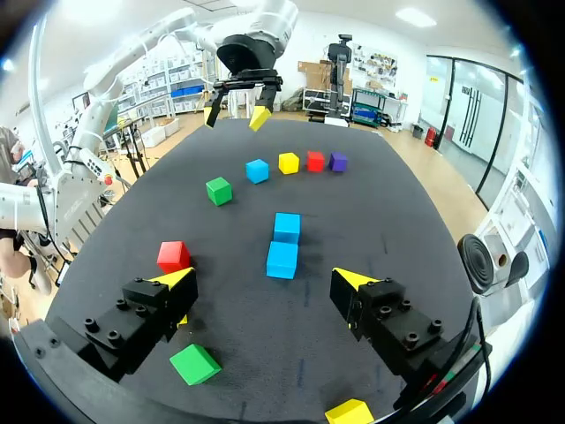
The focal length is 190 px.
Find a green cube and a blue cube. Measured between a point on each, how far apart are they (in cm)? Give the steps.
Green cube: pixel (218, 187), depth ~ 27.8 cm
Blue cube: pixel (283, 253), depth ~ 19.1 cm
Difference in the image plane ~ 12.2 cm
Depth difference = 27.8 - 19.1 = 8.7 cm
Total distance = sqrt(difference in the image plane**2 + depth difference**2) = sqrt(12.2**2 + 8.7**2) = 15.0 cm
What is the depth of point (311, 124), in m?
0.605
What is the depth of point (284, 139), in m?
0.496
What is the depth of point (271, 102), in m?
0.259
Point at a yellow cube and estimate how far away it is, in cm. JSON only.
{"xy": [289, 162], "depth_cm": 35.0}
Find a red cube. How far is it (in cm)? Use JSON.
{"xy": [173, 260], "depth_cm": 17.8}
